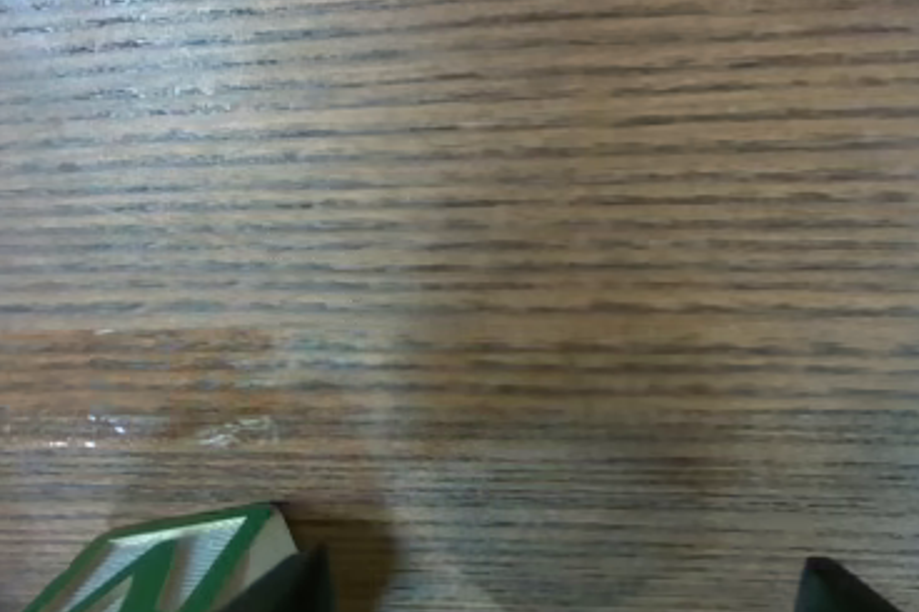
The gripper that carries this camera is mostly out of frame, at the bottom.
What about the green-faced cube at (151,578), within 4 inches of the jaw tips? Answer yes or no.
Yes.
